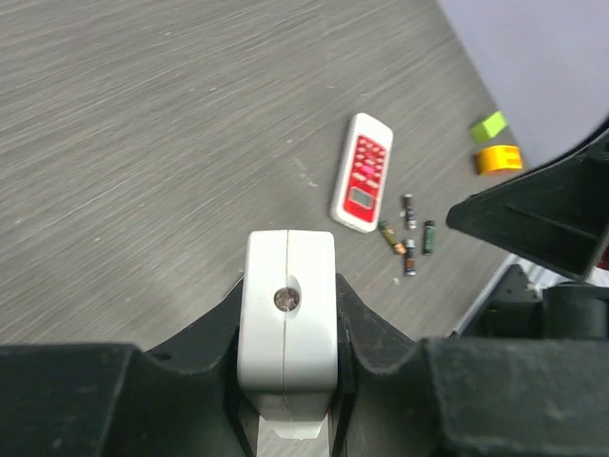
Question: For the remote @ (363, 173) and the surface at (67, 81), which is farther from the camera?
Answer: the remote @ (363, 173)

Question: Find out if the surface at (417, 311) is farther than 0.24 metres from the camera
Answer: yes

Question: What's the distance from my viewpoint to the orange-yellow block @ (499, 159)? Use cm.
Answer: 55.8 centimetres

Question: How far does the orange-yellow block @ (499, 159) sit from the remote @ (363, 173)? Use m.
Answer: 0.230 metres

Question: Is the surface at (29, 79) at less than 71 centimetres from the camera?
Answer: yes

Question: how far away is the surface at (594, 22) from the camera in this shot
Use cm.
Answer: 53.0 centimetres

